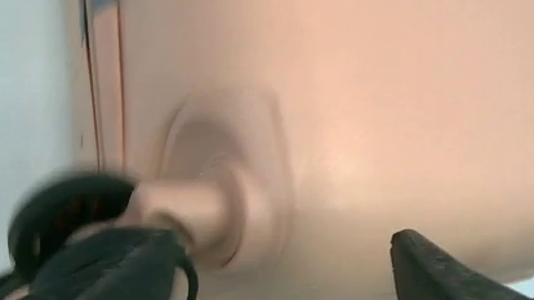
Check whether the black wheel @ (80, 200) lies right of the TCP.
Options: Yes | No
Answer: No
